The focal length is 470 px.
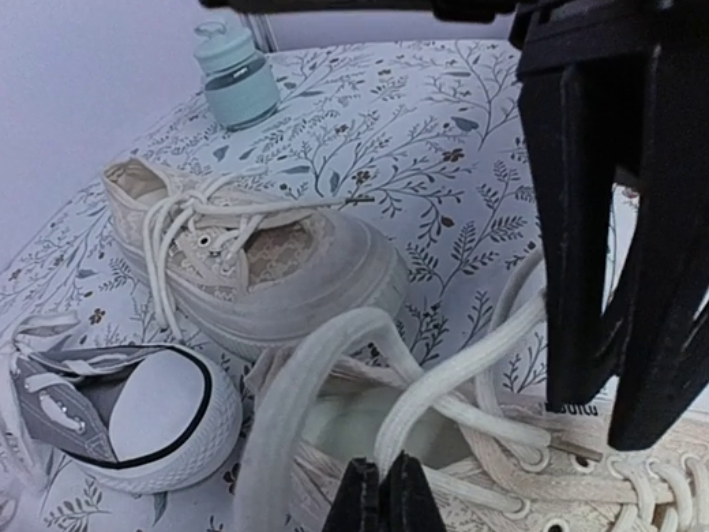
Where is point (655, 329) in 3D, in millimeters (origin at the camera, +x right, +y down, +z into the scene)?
(54, 12, 71)

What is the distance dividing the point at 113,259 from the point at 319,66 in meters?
0.36

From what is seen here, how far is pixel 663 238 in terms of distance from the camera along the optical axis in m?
0.07

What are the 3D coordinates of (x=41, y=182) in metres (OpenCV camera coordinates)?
(-0.382, -0.096, 0.472)

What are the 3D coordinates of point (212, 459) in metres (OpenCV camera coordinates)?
(-0.067, 0.090, 0.198)

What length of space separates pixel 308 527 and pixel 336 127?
1.190 ft

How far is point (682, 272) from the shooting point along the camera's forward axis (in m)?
0.06

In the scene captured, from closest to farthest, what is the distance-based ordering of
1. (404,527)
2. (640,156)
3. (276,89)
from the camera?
(404,527)
(640,156)
(276,89)

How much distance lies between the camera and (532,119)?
0.10 meters

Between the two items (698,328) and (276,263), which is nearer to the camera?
(698,328)

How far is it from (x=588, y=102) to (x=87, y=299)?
1.281 feet

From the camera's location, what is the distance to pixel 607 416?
0.443ft

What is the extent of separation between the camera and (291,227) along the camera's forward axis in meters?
0.27

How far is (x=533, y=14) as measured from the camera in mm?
102

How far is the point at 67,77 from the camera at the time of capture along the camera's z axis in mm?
469

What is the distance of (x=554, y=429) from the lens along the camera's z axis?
0.13 m

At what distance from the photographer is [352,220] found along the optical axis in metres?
0.25

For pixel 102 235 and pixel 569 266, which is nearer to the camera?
pixel 569 266

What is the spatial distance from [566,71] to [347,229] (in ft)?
0.55

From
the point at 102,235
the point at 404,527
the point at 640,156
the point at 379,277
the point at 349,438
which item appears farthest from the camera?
the point at 102,235

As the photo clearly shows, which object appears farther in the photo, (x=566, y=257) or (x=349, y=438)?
(x=349, y=438)

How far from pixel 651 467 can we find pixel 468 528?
6.3cm
